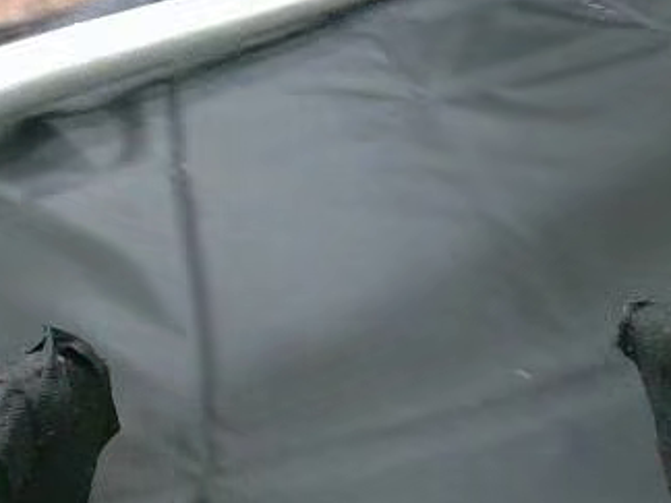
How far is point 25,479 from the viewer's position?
76 mm

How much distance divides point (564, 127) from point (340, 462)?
8.18 inches

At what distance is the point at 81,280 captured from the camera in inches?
13.66

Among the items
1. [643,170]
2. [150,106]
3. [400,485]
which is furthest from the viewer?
[150,106]

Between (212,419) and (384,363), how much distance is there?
0.191 feet

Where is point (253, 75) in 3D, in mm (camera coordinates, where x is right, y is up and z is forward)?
(-48, 102, 494)

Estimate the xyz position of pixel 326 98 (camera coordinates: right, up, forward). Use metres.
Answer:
(-0.005, 0.081, 0.453)

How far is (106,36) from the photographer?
0.472m

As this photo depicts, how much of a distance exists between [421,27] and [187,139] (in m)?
0.160

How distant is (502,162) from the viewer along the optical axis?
0.366 metres

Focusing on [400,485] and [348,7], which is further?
[348,7]

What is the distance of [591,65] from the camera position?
428 mm

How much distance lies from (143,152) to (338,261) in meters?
0.160

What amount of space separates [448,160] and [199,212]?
0.370 ft

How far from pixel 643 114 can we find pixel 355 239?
0.476 feet

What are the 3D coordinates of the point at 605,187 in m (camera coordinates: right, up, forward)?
(0.106, 0.025, 0.337)

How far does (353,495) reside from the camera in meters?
0.231

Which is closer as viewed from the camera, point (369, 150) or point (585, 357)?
point (585, 357)

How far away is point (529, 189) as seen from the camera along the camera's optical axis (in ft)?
1.132

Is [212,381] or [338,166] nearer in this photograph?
[212,381]

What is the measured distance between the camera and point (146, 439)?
0.857 feet

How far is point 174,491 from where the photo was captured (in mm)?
242

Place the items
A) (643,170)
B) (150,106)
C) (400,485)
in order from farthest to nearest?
(150,106)
(643,170)
(400,485)
